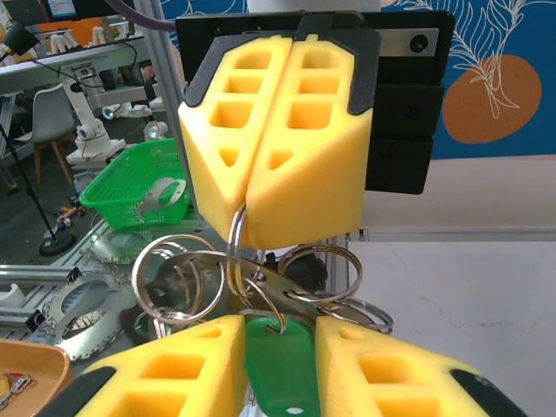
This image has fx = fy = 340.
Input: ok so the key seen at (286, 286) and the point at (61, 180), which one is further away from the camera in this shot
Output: The point at (61, 180).
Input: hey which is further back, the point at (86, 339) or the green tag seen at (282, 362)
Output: The point at (86, 339).
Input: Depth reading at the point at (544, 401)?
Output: ~41.0 centimeters.
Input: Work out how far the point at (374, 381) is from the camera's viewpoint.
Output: ~7.1 centimeters.
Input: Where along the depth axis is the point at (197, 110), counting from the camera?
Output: ~8.7 centimeters.
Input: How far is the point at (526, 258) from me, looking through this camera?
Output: ~60.6 centimeters.
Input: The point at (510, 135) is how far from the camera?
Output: ~64.4 centimeters.
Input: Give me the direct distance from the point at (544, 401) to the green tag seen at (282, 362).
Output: ~48.6 centimeters.
